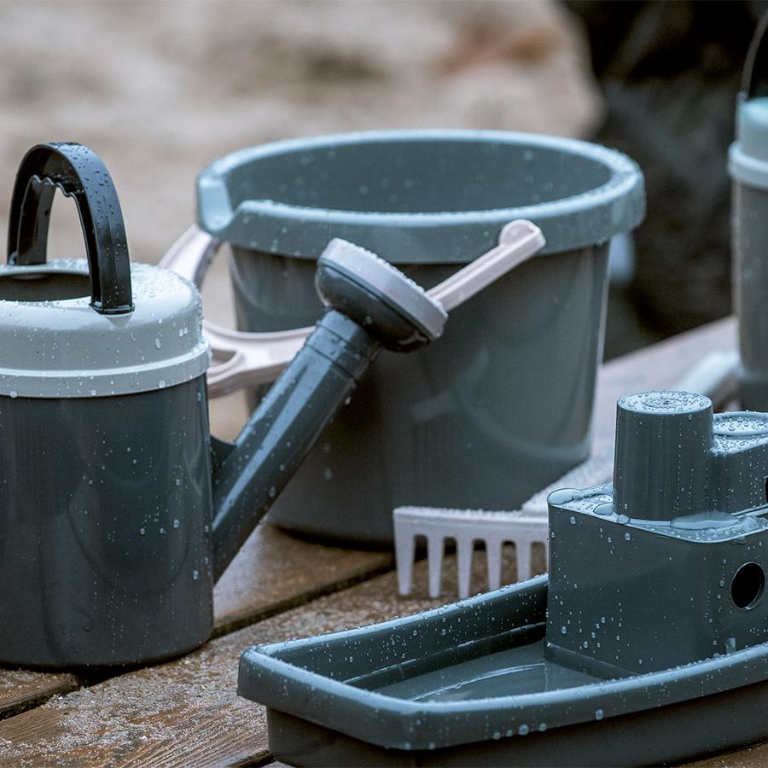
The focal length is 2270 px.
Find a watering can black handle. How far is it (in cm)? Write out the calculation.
Pixel: (91, 213)
Opposite edges: (32, 148), (127, 311)
Apparent size = √((127 − 32)² + (311 − 148)²) = 189 px
Real size ≈ 6.4 cm
Depth = focal length × real size / apparent size = 2270 × 6.4 / 189 = 76.9 cm
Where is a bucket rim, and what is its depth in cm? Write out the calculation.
Pixel: (419, 228)
Opposite edges: (197, 211), (644, 200)
Apparent size = √((644 − 197)² + (211 − 200)²) = 447 px
Real size ≈ 17.4 cm
Depth = focal length × real size / apparent size = 2270 × 17.4 / 447 = 88.4 cm
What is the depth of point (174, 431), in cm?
78.3
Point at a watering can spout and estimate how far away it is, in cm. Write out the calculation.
Pixel: (317, 386)
Opposite edges: (214, 578), (396, 270)
Apparent size = √((396 − 214)² + (578 − 270)²) = 358 px
Real size ≈ 13.2 cm
Depth = focal length × real size / apparent size = 2270 × 13.2 / 358 = 83.7 cm
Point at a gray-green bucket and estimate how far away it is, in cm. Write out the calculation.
Pixel: (487, 342)
Opposite edges: (392, 134), (480, 506)
Apparent size = √((480 − 392)² + (506 − 134)²) = 382 px
Real size ≈ 15.2 cm
Depth = focal length × real size / apparent size = 2270 × 15.2 / 382 = 90.3 cm
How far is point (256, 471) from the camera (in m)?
0.834
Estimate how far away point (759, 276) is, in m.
1.025
